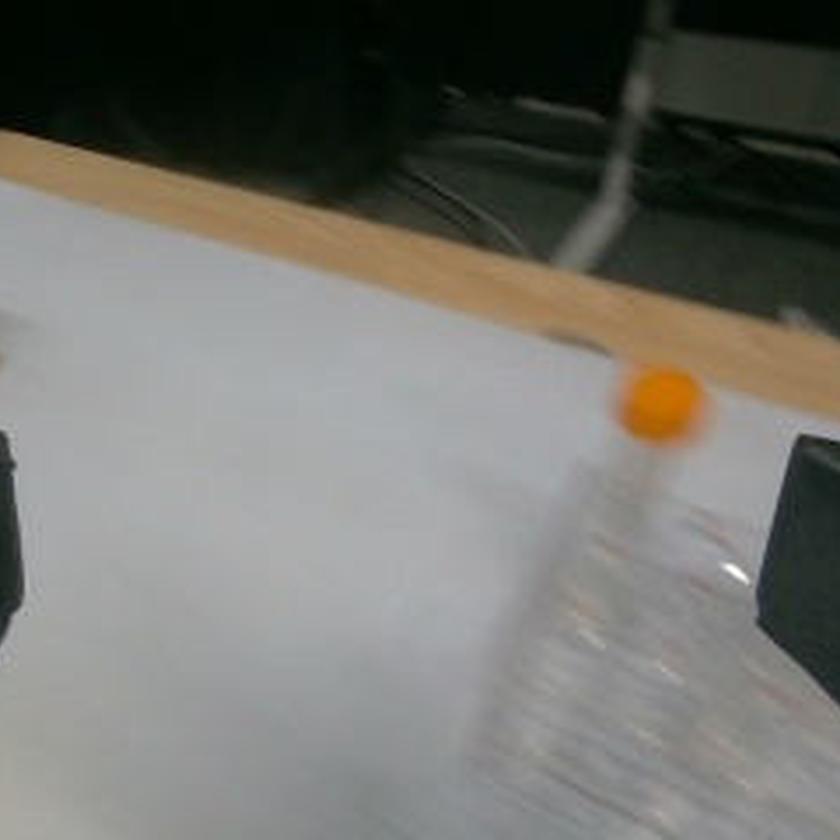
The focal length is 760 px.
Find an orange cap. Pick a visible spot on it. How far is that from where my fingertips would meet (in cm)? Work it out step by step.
Where the fingertips would meet: at (370, 463), depth ≈ 11.2 cm
Orange cap: at (663, 393), depth ≈ 19.2 cm
Ahead = object depth − fingertip depth = 19.2 − 11.2 = 8.0 cm
Right of the fingertips ≈ 8.0 cm
Down from the fingertips ≈ -1.3 cm
Straight-line distance = √(ahead² + right² + down²) = √(8.0² + 8.0² + (-1.3)²) = 11.4 cm
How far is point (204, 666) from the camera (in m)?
0.27
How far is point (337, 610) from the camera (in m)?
0.29
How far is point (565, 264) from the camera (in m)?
1.52
